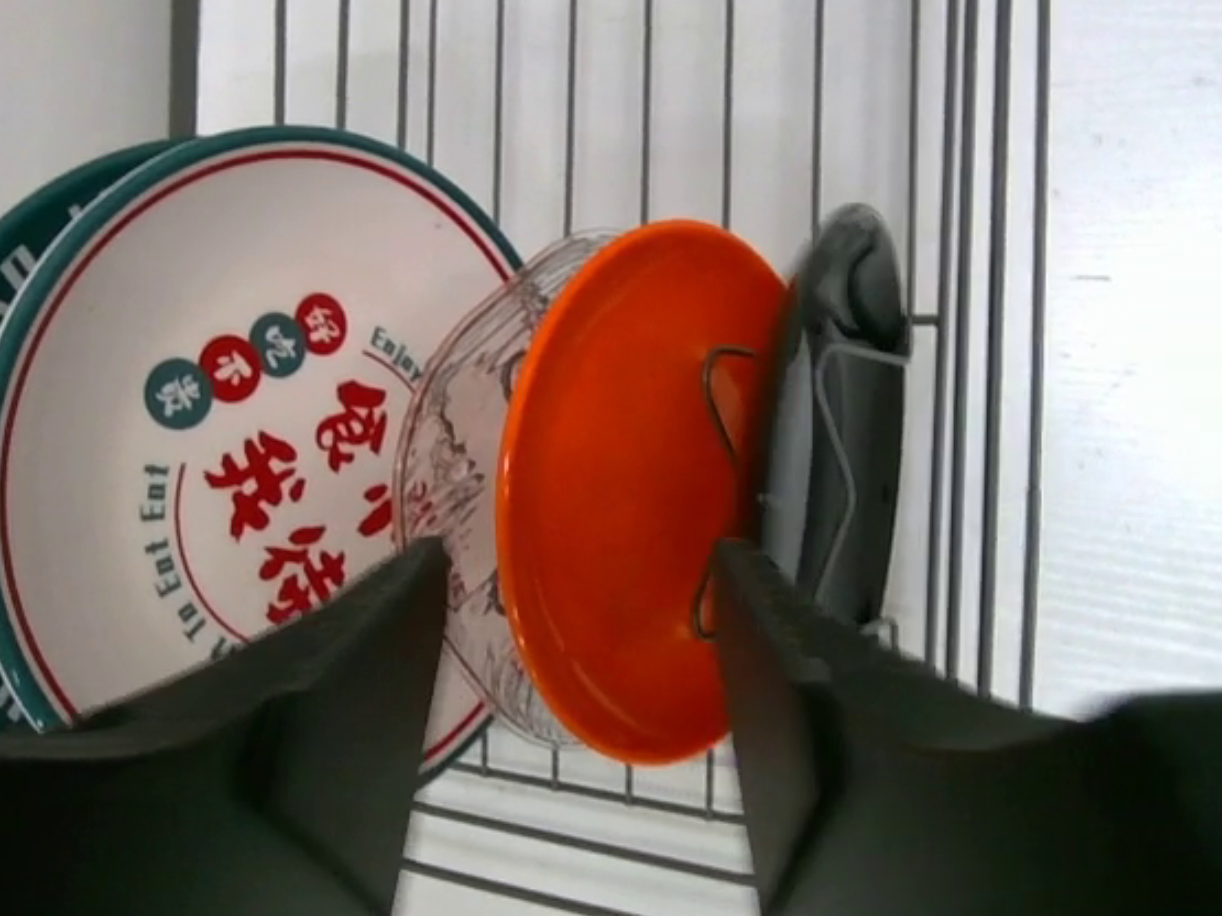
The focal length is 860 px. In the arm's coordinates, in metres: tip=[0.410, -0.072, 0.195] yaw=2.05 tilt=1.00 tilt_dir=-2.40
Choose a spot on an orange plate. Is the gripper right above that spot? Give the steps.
Orange plate: pixel (624, 487)
Spot straight below the gripper: (701, 539)
Error right in the image ≈ -0.014 m
Error up in the image ≈ 0.014 m
Image right, in the arm's axes = (cos(yaw), sin(yaw)) = (cos(2.05), sin(2.05)) = (-0.461, 0.887)
Image up, in the arm's axes = (-sin(yaw), cos(yaw)) = (-0.887, -0.461)
Move = error right × image right + error up × image up = -0.014 × (-0.461, 0.887) + 0.014 × (-0.887, -0.461) = (-0.006, -0.019) m
Goal = tip + move = (0.410, -0.072) + (-0.006, -0.019) = (0.404, -0.091) m
Distance to move = √((-0.006)² + (-0.019)²) = 0.01992 m
Lined up (within 0.02 m)? 0.01992 < 0.02, so yes
